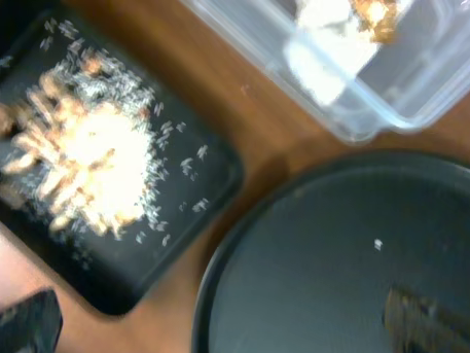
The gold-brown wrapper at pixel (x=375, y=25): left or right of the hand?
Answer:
Confirmed: right.
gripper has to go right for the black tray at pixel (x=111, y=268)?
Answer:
No
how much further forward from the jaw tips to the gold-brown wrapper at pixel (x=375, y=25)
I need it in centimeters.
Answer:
24.6 cm forward.
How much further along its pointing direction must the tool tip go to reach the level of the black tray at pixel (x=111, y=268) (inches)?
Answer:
The black tray at pixel (x=111, y=268) is 7.2 in ahead.
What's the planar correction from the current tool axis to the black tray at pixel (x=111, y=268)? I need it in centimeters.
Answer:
Aligning the claw with the black tray at pixel (x=111, y=268) in the gripper's frame takes 10.9 cm left and 13.9 cm down.
